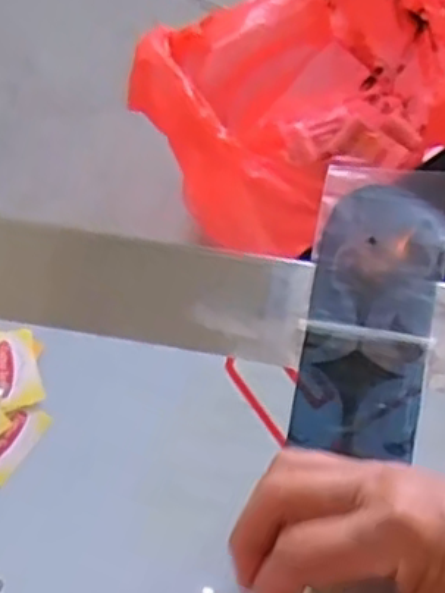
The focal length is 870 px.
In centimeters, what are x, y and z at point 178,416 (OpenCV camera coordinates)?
(-2.1, 5.8, 41.7)

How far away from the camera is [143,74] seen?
28.18 inches

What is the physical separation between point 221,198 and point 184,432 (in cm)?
33.6

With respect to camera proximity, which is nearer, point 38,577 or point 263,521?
point 263,521

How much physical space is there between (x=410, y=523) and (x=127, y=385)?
0.163 meters

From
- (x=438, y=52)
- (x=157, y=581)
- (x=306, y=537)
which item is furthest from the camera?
(x=438, y=52)

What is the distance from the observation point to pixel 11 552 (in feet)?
1.299

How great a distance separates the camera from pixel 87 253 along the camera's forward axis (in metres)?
0.453

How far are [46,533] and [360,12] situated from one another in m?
0.661

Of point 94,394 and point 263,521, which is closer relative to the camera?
point 263,521

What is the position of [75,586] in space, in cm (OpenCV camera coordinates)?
(-6.6, 13.1, 38.9)

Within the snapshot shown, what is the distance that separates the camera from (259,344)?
42.8cm

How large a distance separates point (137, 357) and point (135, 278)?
0.043m

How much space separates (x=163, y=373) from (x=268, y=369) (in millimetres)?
51

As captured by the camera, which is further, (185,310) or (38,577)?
(185,310)

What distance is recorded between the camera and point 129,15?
3.963ft

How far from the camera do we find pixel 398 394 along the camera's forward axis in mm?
410

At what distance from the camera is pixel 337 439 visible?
40.4 cm

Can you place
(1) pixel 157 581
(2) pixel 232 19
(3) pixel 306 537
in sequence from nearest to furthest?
(3) pixel 306 537
(1) pixel 157 581
(2) pixel 232 19

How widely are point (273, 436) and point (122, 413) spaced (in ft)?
0.241

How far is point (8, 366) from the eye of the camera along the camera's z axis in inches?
16.88

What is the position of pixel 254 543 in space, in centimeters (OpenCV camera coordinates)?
(1.3, 9.9, 34.1)

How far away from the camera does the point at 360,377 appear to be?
416 millimetres
